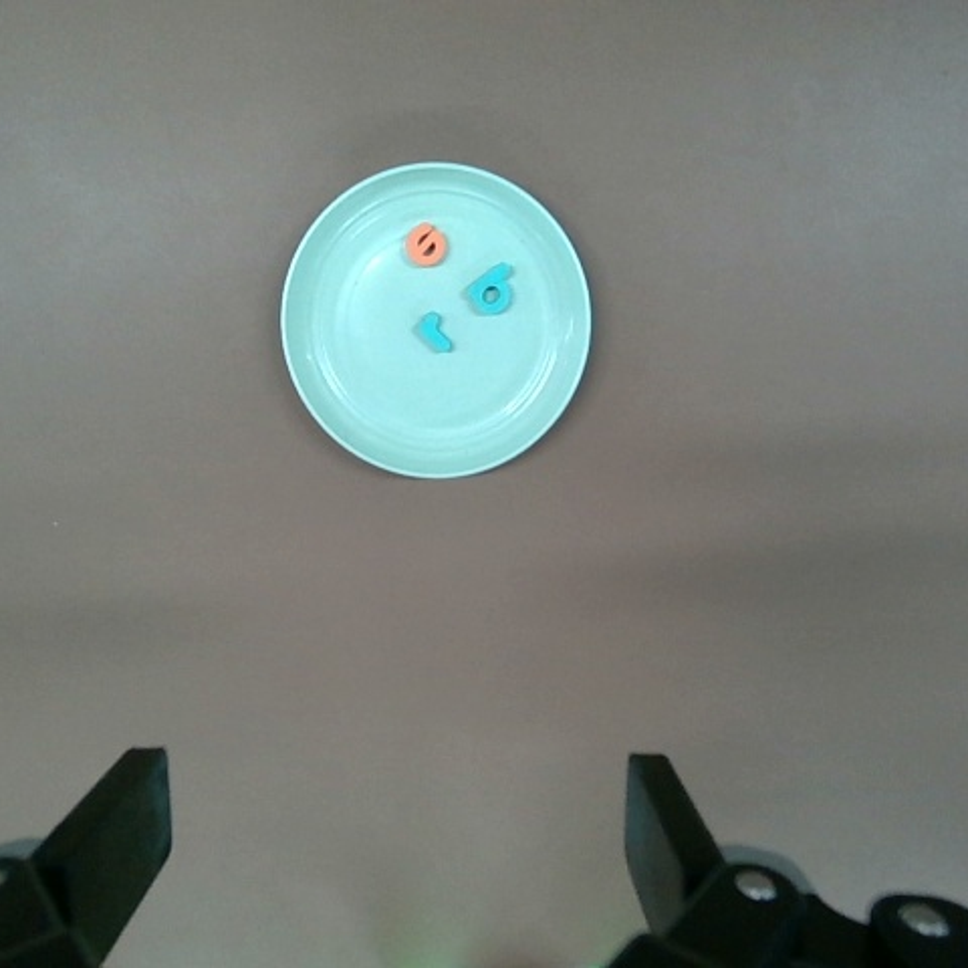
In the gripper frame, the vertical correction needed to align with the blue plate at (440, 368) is 3.8 inches up.
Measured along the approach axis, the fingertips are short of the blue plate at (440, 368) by 14.9 inches.
